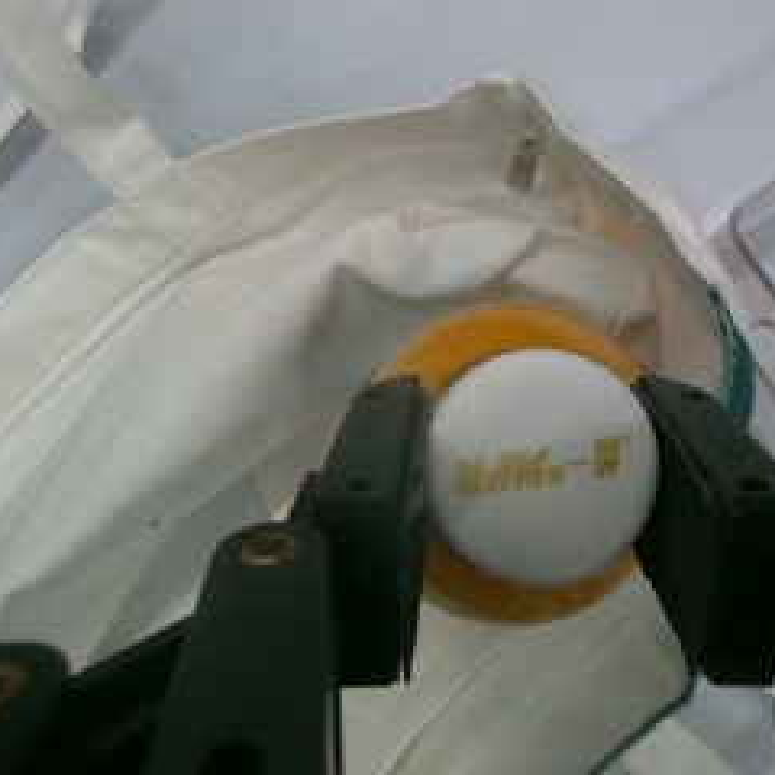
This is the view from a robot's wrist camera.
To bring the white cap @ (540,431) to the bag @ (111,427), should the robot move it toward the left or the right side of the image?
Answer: left
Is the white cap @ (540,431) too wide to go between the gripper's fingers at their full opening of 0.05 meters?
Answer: nope
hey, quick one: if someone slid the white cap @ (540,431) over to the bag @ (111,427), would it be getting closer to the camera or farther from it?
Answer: farther
